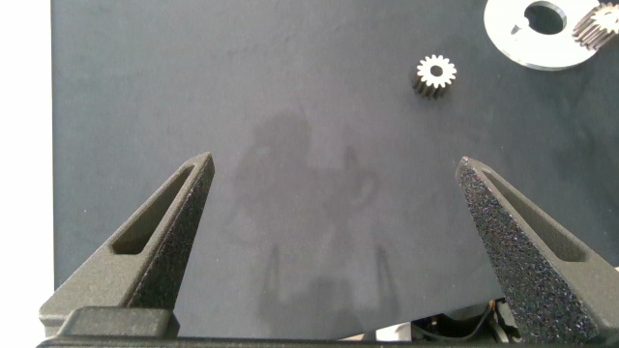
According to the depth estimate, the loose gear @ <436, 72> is 0.357m from the camera.
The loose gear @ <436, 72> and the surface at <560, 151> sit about 0.164m from each other.
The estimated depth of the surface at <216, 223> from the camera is 0.335m.
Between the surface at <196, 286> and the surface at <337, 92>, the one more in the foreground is the surface at <196, 286>.
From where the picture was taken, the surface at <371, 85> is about 0.375m away.
